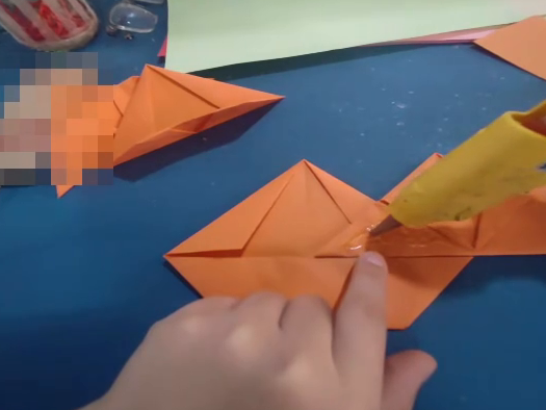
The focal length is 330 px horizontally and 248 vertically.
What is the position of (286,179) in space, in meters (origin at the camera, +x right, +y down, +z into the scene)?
(0.008, -0.021, 0.195)

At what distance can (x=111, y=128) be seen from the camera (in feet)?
0.70

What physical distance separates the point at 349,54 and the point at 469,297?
0.741 ft

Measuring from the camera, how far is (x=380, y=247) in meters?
0.17

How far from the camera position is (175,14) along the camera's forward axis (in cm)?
29.8

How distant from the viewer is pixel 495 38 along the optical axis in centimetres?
23.0

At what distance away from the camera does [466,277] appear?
0.17m

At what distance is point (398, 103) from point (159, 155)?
171 mm

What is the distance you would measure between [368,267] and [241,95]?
165 mm

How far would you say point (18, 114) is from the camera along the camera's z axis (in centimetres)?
23.5

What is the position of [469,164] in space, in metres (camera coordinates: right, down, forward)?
(0.068, -0.019, 0.117)

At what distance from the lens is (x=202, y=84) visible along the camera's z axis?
0.706 ft

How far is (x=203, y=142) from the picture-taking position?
219 millimetres

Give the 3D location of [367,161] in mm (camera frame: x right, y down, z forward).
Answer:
(57, -35, 199)

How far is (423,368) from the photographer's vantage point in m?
0.14
